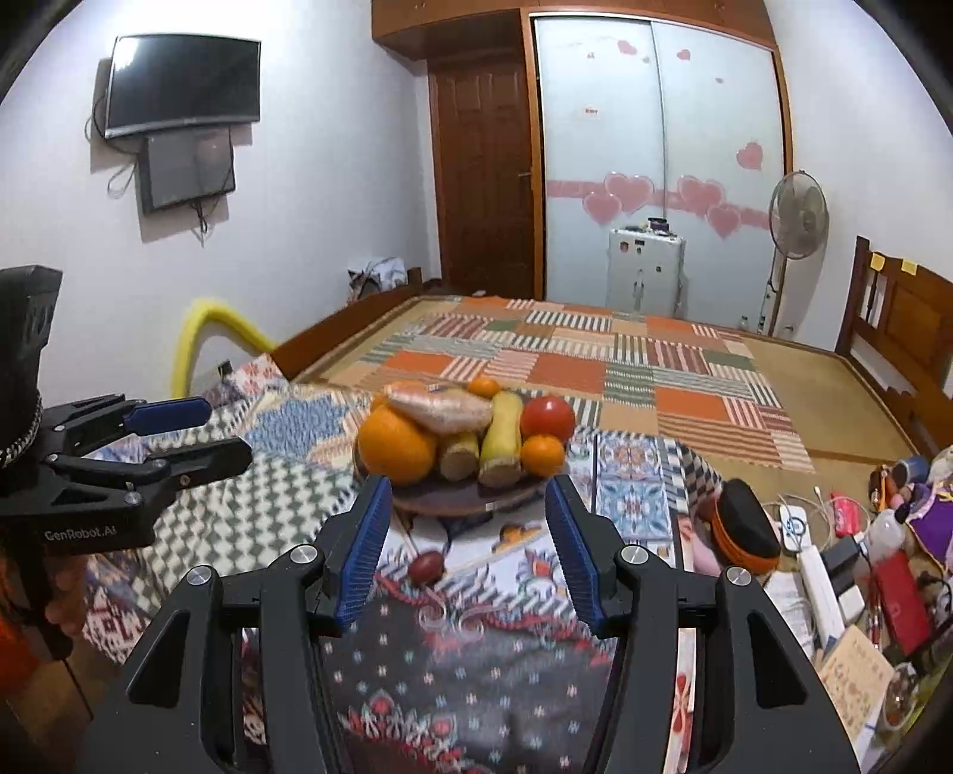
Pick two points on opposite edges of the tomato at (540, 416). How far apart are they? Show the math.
Physical span ≈ 4.6 cm
Endpoints: (521, 414), (575, 422)
Apparent span = √((575 - 521)² + (422 - 414)²) = 55 px
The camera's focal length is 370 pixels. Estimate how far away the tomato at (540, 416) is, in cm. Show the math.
Distance = focal length · physical span / apparent span = 370 · 4.6 / 55 = 30.9 cm
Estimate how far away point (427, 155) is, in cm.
246.8
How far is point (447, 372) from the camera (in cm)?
91.4
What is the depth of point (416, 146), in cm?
239.1
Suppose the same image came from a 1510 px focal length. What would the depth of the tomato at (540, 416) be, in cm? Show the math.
Distance = focal length · physical span / apparent span = 1510 · 4.6 / 55 = 126.3 cm
